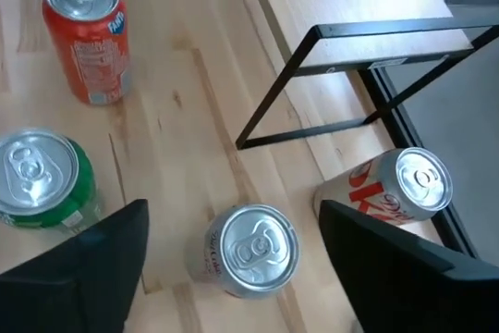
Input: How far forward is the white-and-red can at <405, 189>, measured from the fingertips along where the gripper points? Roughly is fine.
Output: Approximately 5 in.
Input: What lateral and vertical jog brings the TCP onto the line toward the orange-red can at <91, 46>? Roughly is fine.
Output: Move 4 in to the left and 2 in up to align with the orange-red can at <91, 46>.
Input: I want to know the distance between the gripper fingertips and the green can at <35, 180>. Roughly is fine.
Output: Looks like 5 in.
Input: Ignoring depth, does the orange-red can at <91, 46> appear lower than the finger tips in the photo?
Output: No.
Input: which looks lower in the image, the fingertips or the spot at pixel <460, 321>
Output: The spot at pixel <460, 321> is lower in the image.
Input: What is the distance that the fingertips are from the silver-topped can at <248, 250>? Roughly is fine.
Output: It's 3 in.
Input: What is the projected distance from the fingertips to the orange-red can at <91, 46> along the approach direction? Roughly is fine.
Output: The orange-red can at <91, 46>: 6 in.
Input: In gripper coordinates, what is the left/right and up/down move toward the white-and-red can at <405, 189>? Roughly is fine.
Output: Aligning the claw with the white-and-red can at <405, 189> in gripper coordinates takes 6 in to the right and 2 in down.
